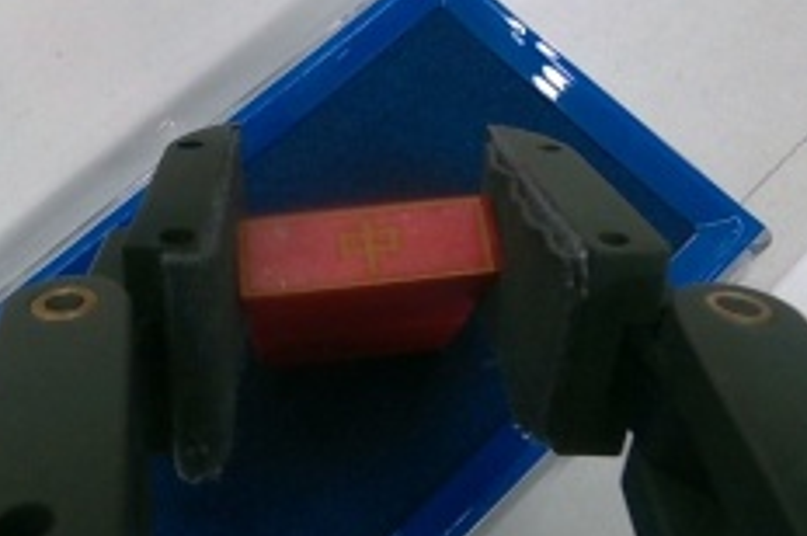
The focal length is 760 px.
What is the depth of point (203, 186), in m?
0.09
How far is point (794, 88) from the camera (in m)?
0.16
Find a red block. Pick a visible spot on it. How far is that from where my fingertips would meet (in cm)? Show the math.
Where the fingertips would meet: at (343, 228), depth: about 10.8 cm
Red block: at (366, 276), depth: about 8.8 cm
Forward = object depth - fingertip depth = 8.8 - 10.8 = -2.0 cm
Right of the fingertips: about 0.2 cm
Down from the fingertips: about 0.6 cm
Total distance = sqrt(forward^2 + right^2 + down^2) = sqrt((-2.0)^2 + 0.2^2 + 0.6^2) = 2.1 cm
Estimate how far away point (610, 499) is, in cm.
13.6
